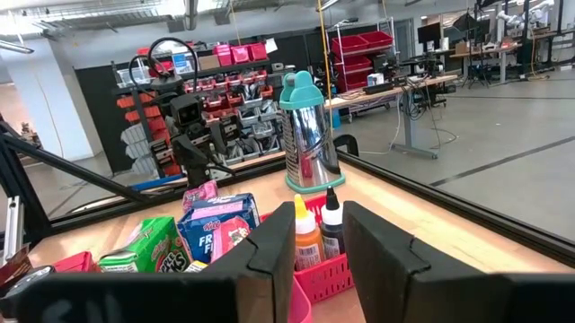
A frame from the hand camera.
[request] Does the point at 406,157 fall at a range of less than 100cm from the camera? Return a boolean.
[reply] false
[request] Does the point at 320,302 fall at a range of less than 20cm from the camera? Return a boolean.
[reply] false
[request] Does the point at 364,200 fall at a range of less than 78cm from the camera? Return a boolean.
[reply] true
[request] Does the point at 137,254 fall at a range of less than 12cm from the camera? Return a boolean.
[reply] false
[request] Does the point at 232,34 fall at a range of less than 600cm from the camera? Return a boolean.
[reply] true
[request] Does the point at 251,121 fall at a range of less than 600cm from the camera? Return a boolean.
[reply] true
